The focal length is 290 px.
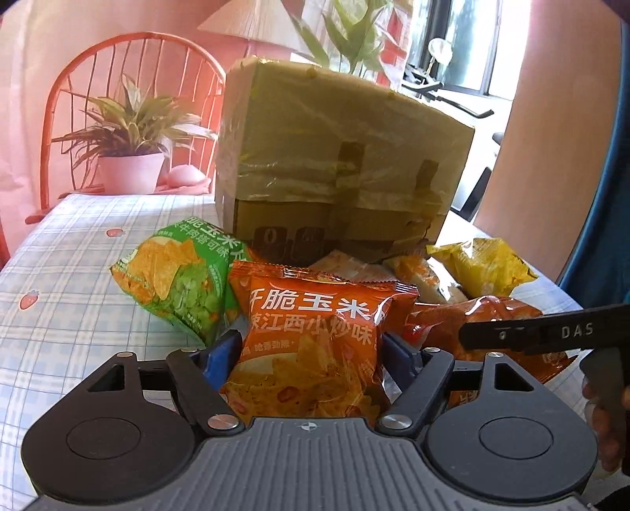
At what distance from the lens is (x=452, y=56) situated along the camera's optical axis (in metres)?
1.44

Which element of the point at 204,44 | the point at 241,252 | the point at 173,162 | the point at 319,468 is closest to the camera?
the point at 319,468

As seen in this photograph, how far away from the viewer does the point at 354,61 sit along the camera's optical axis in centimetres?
61.6

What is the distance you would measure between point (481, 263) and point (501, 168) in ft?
1.57

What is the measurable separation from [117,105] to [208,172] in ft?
0.85

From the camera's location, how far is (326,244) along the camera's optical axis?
0.33 meters

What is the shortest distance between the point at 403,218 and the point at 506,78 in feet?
5.33

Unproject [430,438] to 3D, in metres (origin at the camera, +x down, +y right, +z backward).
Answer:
(0.038, 0.027, -0.052)

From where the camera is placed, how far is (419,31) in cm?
148.6

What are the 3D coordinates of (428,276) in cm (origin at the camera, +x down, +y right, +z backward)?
(1.2, 13.9, -32.3)

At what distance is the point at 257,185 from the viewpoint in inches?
10.47

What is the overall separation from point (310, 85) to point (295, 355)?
8.89 inches

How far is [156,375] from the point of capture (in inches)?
3.19

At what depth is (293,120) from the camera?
241 millimetres

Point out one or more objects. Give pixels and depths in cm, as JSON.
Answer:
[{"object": "potted plant", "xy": [130, 165], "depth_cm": 47.6}, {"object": "red chair", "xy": [130, 59], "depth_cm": 36.0}, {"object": "orange corn-chip bag", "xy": [315, 354], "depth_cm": 11.8}, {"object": "checked tablecloth", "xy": [71, 275], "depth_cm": 23.8}, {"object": "green chip bag", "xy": [177, 283], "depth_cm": 19.5}, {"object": "taped cardboard box", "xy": [339, 157], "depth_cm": 27.6}]

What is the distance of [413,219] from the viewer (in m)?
0.35

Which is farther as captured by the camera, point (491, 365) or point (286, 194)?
point (286, 194)

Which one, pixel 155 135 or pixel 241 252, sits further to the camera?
pixel 155 135
